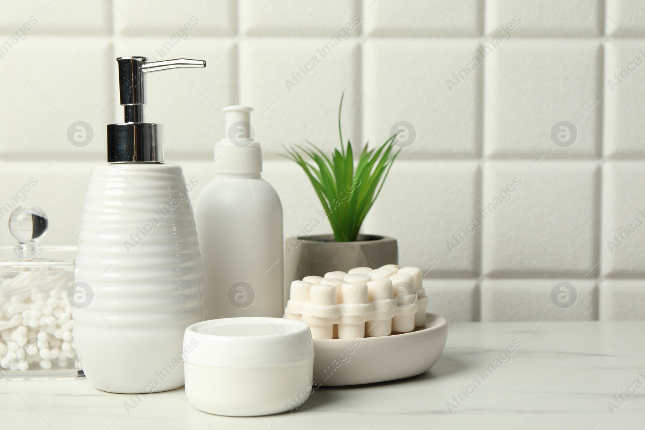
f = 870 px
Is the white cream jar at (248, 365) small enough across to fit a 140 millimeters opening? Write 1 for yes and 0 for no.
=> 1
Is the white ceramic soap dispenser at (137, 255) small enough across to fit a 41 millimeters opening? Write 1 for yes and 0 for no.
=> 0
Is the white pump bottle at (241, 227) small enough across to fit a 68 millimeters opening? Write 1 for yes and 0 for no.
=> 1
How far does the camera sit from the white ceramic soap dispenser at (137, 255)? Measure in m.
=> Depth: 0.479 meters.
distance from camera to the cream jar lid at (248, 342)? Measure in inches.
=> I'd say 17.4 inches.
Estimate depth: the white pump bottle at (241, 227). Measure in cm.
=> The camera is 53.5 centimeters from the white pump bottle at (241, 227).
